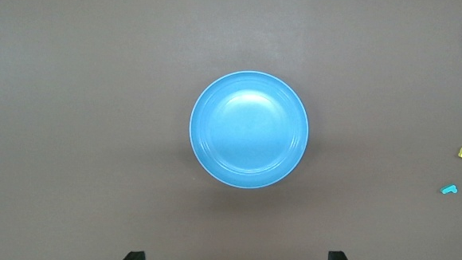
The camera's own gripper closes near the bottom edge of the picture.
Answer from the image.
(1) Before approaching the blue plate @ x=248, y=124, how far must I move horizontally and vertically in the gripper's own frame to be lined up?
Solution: 0.5 cm left, 6.0 cm up
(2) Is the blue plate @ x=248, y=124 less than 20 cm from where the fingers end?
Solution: no
